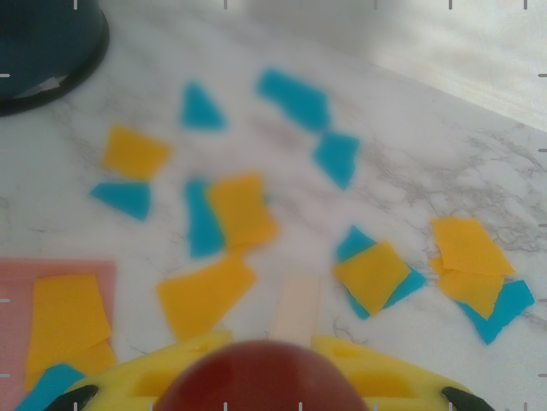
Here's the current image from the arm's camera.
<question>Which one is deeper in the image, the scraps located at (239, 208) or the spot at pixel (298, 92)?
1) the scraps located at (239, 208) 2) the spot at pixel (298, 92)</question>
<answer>2</answer>
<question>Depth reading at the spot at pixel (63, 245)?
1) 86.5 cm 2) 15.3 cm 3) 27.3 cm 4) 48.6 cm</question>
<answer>3</answer>
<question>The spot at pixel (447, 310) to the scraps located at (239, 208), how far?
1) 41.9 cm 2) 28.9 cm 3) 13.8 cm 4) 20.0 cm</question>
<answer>4</answer>
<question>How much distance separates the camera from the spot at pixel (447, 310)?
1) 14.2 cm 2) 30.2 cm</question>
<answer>2</answer>
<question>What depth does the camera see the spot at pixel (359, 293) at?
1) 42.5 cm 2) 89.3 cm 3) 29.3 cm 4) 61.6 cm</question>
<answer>3</answer>
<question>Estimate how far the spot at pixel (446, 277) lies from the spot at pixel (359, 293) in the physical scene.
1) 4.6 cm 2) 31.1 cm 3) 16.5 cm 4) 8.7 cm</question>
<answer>4</answer>
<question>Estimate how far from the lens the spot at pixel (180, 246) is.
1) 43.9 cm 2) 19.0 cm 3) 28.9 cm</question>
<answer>3</answer>
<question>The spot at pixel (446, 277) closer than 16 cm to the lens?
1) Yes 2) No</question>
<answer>2</answer>
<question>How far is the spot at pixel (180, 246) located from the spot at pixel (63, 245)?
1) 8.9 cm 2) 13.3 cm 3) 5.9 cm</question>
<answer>1</answer>
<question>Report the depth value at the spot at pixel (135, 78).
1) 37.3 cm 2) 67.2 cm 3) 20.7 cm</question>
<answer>1</answer>
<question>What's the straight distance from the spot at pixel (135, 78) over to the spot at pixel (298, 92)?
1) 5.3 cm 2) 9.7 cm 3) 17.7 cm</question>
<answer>3</answer>
